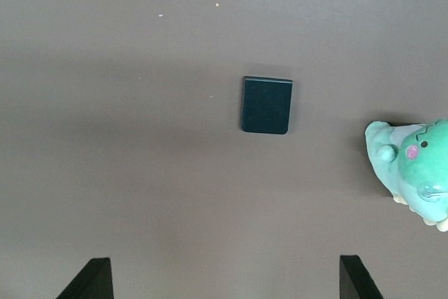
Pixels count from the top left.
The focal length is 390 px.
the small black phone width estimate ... 7.3 cm
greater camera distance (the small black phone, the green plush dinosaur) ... The small black phone
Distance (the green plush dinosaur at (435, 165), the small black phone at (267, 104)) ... 24.6 cm
